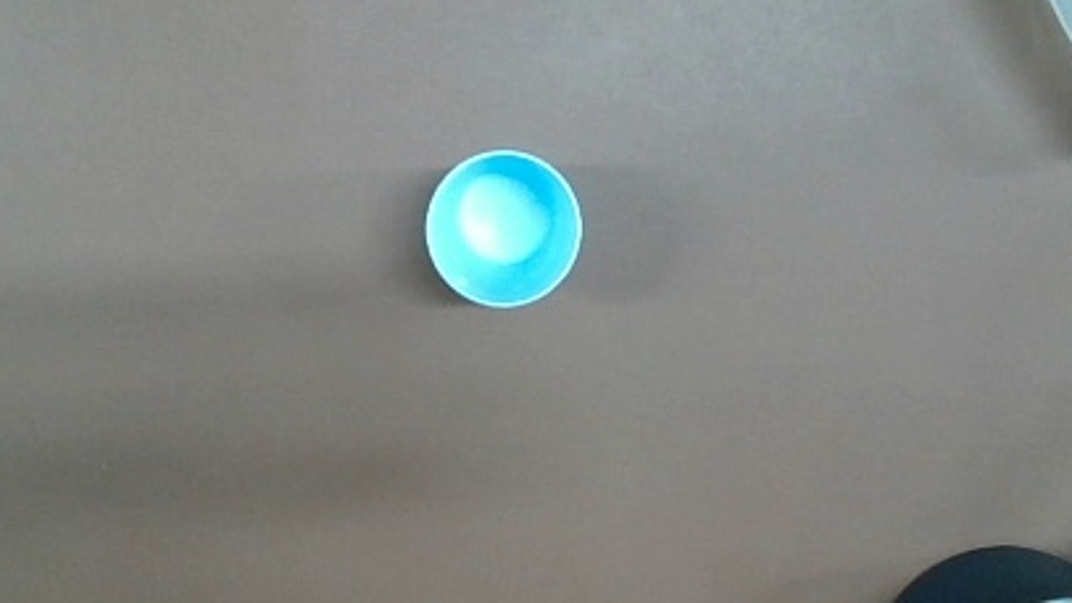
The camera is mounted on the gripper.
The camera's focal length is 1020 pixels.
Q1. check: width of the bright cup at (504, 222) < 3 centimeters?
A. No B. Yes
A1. A

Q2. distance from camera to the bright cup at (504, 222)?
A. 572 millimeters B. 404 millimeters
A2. A

